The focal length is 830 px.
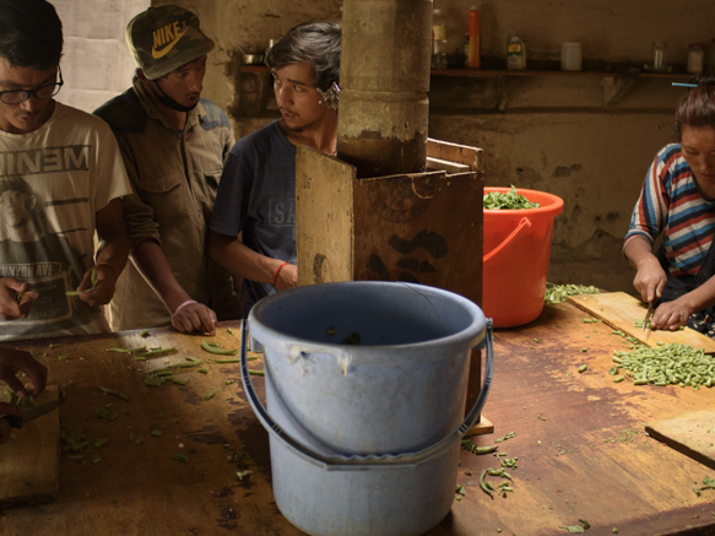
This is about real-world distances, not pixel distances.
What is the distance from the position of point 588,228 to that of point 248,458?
4744 millimetres

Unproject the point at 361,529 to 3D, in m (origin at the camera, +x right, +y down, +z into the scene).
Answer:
(0.01, 0.53, 1.73)

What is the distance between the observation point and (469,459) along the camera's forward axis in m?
2.15

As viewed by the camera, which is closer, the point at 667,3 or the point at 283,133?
the point at 283,133

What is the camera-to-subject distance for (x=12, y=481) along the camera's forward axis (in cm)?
191

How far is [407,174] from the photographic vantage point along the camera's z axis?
85.6 inches

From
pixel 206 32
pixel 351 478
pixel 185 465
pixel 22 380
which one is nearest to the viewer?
pixel 351 478

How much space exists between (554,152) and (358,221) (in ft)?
14.1

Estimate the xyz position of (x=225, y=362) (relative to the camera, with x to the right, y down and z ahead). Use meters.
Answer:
(-0.43, 0.30, 2.72)

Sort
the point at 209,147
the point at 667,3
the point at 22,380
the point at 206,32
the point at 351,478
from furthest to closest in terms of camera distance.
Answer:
the point at 667,3, the point at 206,32, the point at 209,147, the point at 22,380, the point at 351,478

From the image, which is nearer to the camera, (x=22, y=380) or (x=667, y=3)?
(x=22, y=380)

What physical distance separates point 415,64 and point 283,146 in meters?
1.16

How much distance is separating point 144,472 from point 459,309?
87cm

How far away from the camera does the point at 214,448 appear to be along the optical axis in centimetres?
217

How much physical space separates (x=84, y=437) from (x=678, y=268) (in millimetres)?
2627

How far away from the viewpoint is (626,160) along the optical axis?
20.7 ft

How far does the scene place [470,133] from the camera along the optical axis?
19.0 feet

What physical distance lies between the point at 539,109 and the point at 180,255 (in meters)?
3.36

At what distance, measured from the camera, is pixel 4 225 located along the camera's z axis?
9.66ft

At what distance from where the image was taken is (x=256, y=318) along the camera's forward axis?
1725 millimetres

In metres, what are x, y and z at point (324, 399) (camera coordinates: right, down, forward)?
(-0.06, 0.25, 1.61)

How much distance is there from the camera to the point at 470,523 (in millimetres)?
1856

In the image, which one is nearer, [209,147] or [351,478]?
[351,478]
